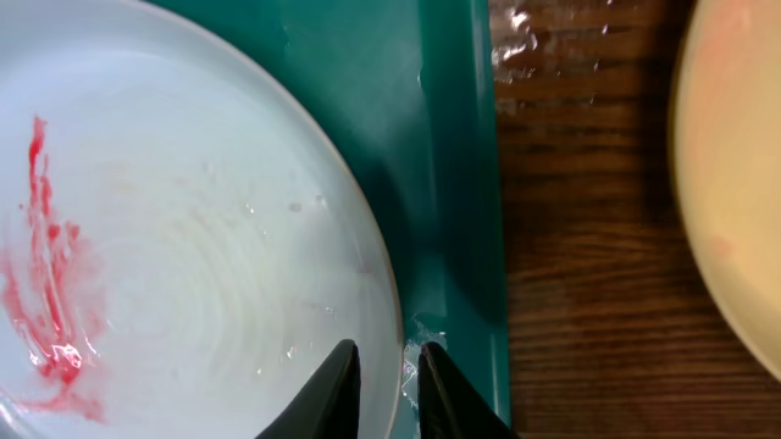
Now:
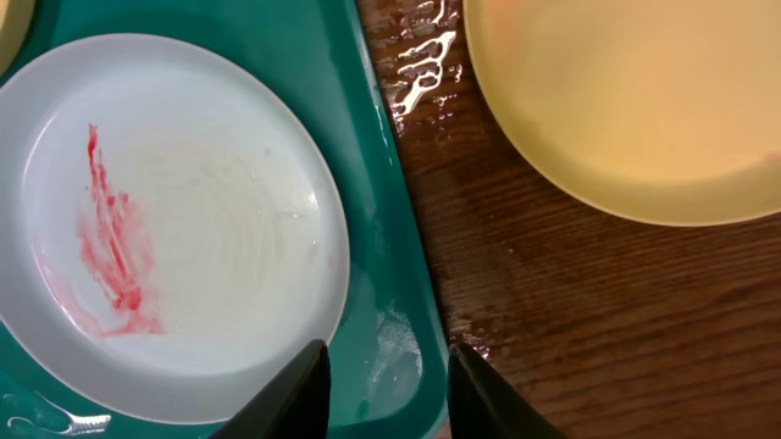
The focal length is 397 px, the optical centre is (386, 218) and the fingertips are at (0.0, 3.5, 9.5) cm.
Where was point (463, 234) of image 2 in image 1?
[564, 376]
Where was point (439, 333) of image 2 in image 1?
out of view
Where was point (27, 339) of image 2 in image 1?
out of view
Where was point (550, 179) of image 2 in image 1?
[739, 332]
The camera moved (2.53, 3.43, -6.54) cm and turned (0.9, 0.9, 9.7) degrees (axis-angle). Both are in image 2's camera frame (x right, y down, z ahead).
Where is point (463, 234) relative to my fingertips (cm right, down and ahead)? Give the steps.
Same point in image 1: (564, 376)
Lens distortion: small
With the camera's turn undone = (564, 376) rotated by (-0.9, -0.9, -9.7) degrees = (582, 350)
Parallax in x = 582 − 463 = 119 px
Pixels from centre = 582 − 386 = 196 px
Depth = (focal length × move right − pixels from centre × move ahead) ÷ parallax = (397 × 2.53 − 196 × (-6.54)) ÷ 119 = (1004.41 − (-1281.84)) ÷ 119 = 2286.25 ÷ 119 = 19.2 cm
Right of the camera = (x − centre x) × depth ÷ focal length = (463 − 386) × 19.2 ÷ 397 = 3.7 cm
Down from the camera = (y − centre y) × depth ÷ focal length = (234 − 218) × 19.2 ÷ 397 = 0.8 cm
From the fingertips = (right, down, depth) − fingertips = (3.7, 0.8, 19.2) − (0.0, 3.5, 9.5) = (3.7, -2.7, 9.7) cm
Between the fingers? no
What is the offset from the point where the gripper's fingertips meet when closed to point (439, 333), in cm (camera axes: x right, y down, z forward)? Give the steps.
Same point in image 1: out of view, so can't triangulate
Depth ≈ 19.2 cm
Right of the camera = (x − centre x) × depth ÷ focal length = (439 − 386) × 19.2 ÷ 397 = 2.6 cm
Down from the camera = (y − centre y) × depth ÷ focal length = (333 − 218) × 19.2 ÷ 397 = 5.6 cm
From the fingertips = (right, down, depth) − fingertips = (2.6, 5.6, 19.2) − (0.0, 3.5, 9.5) = (2.6, 2.1, 9.7) cm
Between the fingers? no
